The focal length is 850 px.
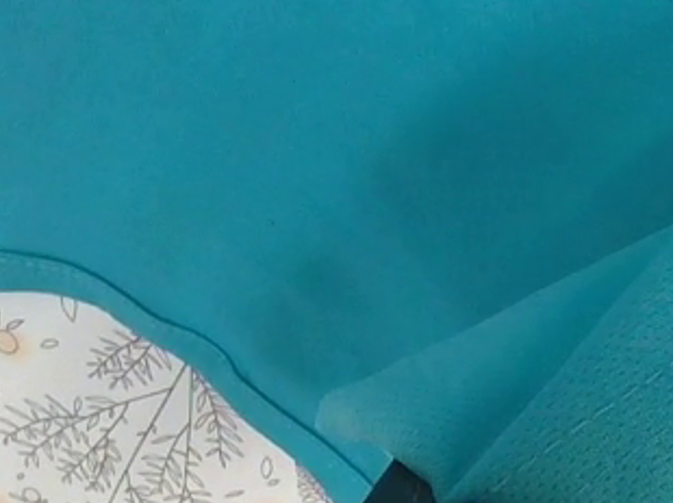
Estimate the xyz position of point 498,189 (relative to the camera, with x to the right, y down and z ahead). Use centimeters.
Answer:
(3.7, -1.4, 19.6)

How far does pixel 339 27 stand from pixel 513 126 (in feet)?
0.141

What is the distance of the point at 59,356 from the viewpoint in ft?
0.869

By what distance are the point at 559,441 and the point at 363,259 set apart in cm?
10.4

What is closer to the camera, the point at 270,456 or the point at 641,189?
the point at 641,189

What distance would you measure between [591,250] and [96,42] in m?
0.122

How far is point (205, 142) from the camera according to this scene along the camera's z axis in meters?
0.212

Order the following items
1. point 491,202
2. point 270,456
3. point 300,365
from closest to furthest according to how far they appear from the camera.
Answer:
point 491,202, point 300,365, point 270,456

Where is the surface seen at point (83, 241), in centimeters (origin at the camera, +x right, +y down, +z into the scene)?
(-6.5, -0.2, 23.3)

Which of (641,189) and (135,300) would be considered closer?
(641,189)

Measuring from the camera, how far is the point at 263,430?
0.802ft

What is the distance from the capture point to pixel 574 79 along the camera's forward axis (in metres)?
0.181

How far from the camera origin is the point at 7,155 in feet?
0.746

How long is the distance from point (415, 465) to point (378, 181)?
0.094 m

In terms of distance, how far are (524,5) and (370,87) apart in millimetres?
38

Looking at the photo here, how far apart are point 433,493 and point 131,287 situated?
140 millimetres

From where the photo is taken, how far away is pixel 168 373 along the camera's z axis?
258 mm

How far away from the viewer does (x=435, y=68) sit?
7.44 inches

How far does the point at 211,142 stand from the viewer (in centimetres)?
21.1

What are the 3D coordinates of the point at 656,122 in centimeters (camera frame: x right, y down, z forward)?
(6.8, -2.8, 17.9)

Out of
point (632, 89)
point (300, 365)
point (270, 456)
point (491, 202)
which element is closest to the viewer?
point (632, 89)

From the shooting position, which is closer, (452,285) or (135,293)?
(452,285)

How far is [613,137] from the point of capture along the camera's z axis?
183mm
